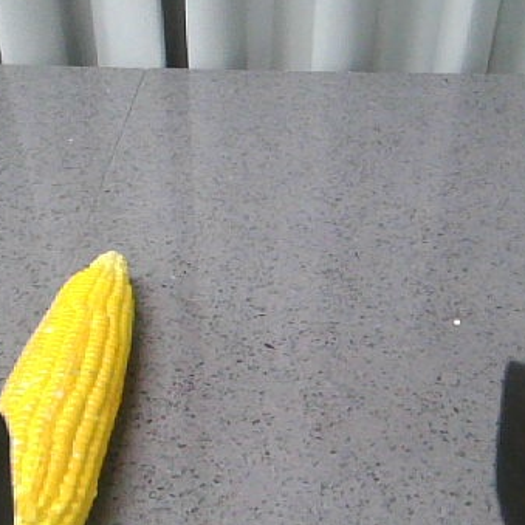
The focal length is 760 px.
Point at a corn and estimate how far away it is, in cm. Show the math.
Pixel: (58, 401)
Edges: (2, 394), (113, 422)
Apparent span = √((113 - 2)² + (422 - 394)²) = 114 px
Physical span ≈ 4.8 cm
Depth = focal length · physical span / apparent span = 760 · 4.8 / 114 = 32.0 cm
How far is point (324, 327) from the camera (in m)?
0.423
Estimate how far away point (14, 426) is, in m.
0.305
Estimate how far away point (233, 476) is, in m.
0.345
